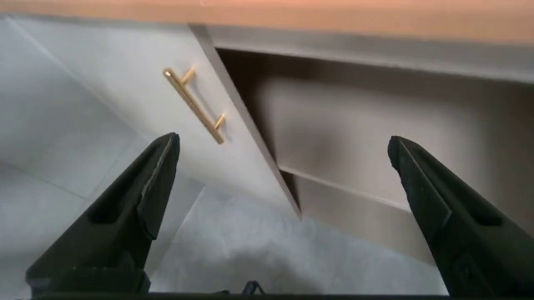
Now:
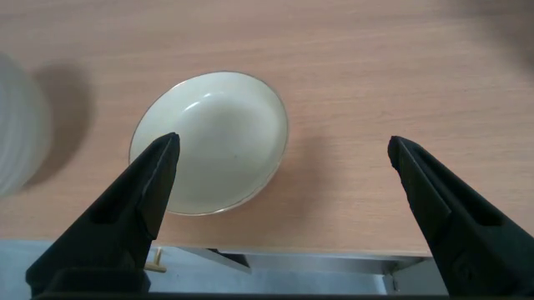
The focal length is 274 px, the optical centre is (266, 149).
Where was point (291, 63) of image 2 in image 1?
out of view
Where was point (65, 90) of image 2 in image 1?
out of view
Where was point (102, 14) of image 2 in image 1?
out of view
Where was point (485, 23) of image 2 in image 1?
out of view
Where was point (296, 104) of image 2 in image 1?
out of view
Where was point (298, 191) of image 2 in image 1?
out of view
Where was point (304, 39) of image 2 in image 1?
out of view
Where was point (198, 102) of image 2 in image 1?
out of view
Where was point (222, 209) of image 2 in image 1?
out of view
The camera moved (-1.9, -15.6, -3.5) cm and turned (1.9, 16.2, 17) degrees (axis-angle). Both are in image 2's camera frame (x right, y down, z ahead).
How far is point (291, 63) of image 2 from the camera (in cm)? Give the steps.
Match in image 1: out of view, so can't triangulate
Depth by eye ≈ 30.3 cm
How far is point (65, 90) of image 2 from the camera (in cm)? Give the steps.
Match in image 1: out of view, so can't triangulate
Depth by eye ≈ 33.6 cm
